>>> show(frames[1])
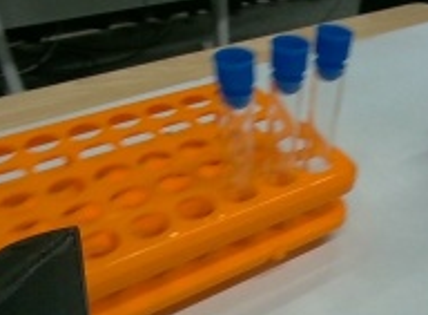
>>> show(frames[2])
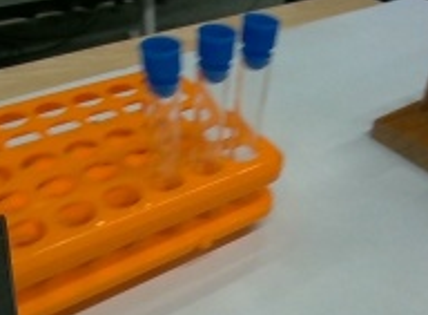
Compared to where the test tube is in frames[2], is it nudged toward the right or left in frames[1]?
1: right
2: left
1: right
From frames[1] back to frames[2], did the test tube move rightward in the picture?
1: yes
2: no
2: no
